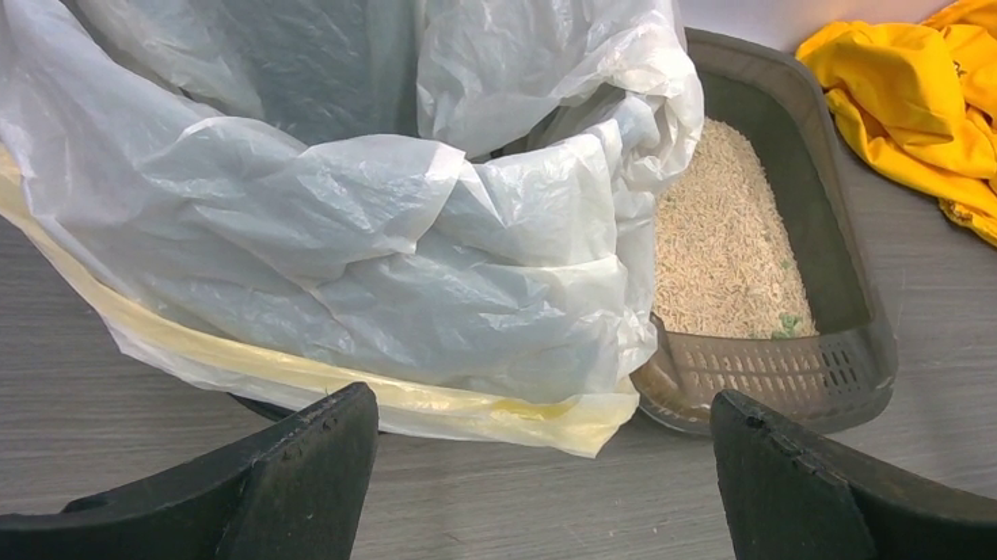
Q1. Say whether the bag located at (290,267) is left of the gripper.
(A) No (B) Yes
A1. (B) Yes

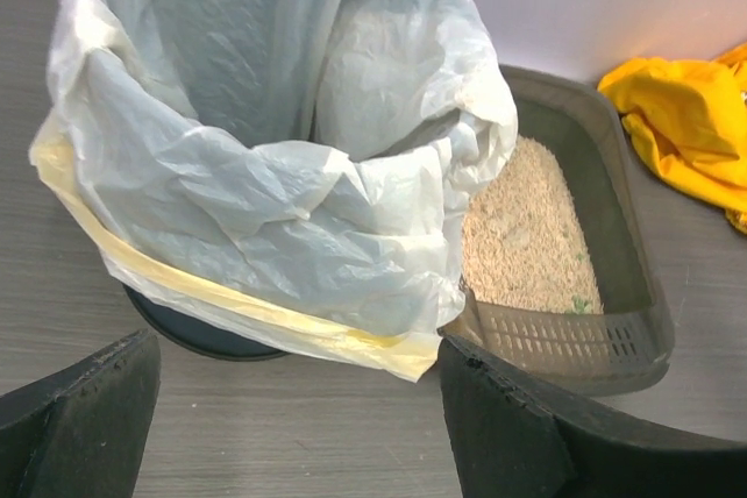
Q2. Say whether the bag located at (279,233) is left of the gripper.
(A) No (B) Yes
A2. (B) Yes

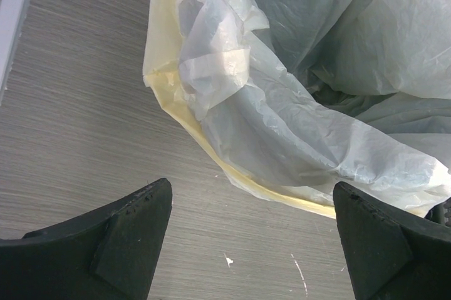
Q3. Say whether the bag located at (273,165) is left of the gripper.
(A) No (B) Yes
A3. (A) No

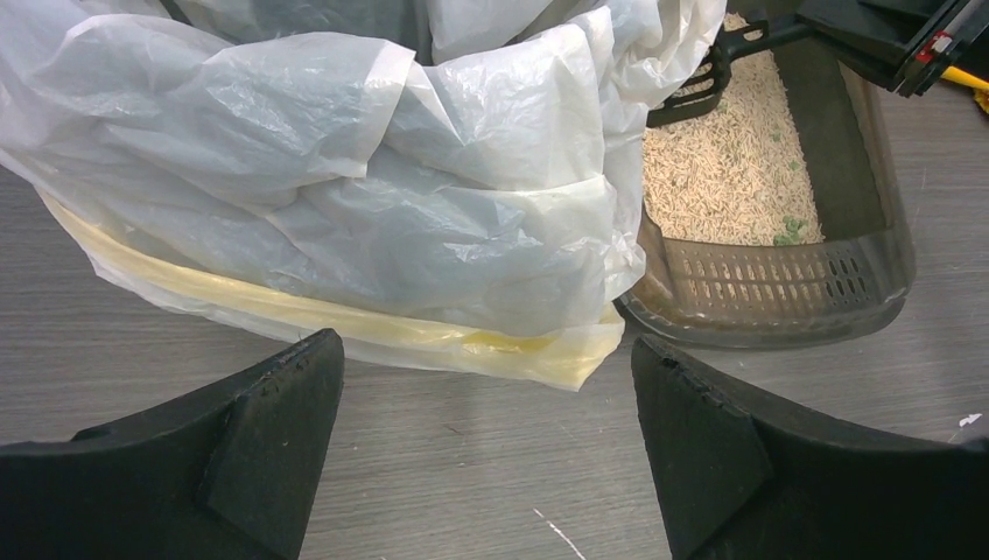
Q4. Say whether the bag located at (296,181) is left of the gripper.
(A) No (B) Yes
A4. (B) Yes

